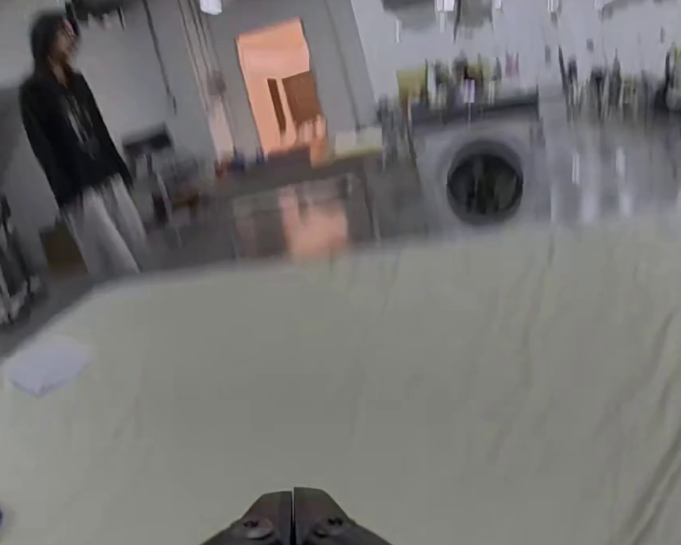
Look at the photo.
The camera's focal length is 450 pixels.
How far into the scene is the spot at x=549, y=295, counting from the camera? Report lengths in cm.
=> Looks like 72.3 centimeters.
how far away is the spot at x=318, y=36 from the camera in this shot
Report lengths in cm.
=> Close to 631.3 centimeters.
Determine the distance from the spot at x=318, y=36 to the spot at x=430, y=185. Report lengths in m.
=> About 5.411 meters.
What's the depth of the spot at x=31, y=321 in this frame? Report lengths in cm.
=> 323.1 centimeters, roughly.
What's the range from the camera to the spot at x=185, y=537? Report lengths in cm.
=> The spot at x=185, y=537 sits about 40.5 centimeters away.
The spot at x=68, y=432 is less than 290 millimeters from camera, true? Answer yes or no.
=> No.
